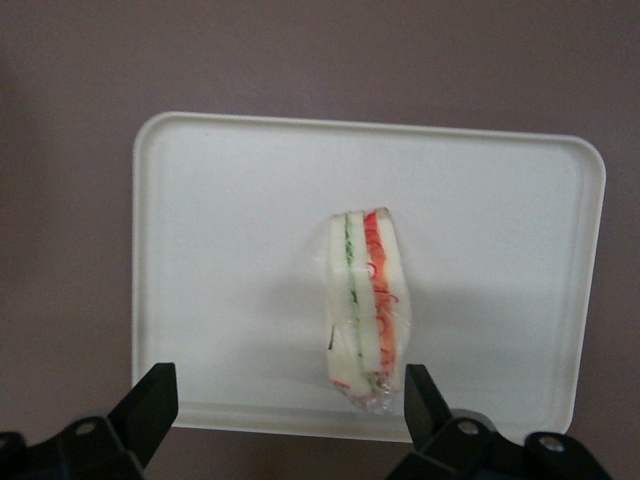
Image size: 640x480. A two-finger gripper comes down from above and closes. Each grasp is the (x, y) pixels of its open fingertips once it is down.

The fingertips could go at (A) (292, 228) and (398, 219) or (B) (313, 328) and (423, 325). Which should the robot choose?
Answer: B

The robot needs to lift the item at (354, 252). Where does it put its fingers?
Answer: [[314, 307], [422, 307]]

